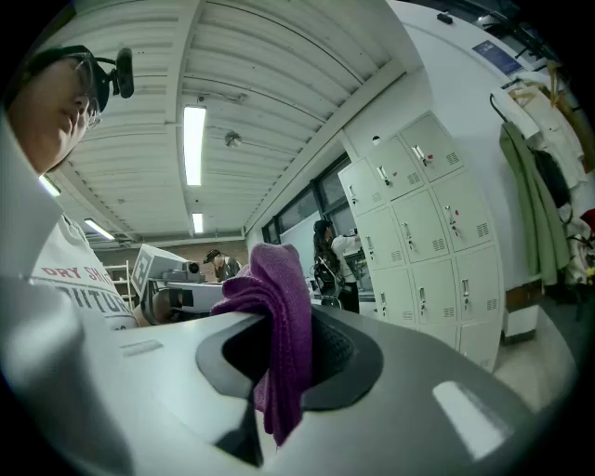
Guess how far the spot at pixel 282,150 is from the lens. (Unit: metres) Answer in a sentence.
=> From the lens, the spot at pixel 282,150 is about 2.12 m away.
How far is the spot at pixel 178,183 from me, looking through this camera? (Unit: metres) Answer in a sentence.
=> The z-distance from the camera to the spot at pixel 178,183 is 1.84 m.
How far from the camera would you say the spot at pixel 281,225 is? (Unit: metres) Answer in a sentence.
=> In this image, the depth of the spot at pixel 281,225 is roughly 3.90 m.
